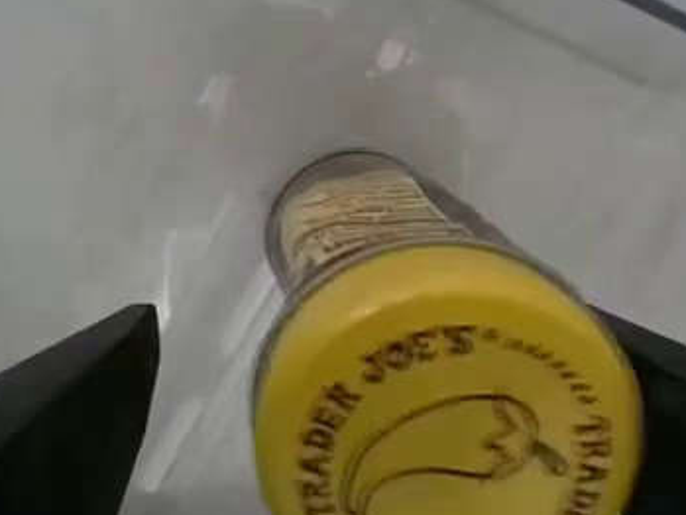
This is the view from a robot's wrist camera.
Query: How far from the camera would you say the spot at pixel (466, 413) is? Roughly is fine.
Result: I'd estimate 79 mm.
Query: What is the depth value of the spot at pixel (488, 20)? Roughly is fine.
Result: Approximately 182 mm.
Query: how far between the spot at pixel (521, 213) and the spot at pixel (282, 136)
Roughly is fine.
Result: I get 79 mm.
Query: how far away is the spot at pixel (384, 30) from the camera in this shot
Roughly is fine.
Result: Around 179 mm.
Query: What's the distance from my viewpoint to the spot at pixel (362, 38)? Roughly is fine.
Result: 179 mm, roughly.
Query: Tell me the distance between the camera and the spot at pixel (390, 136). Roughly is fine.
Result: The spot at pixel (390, 136) sits about 189 mm away.
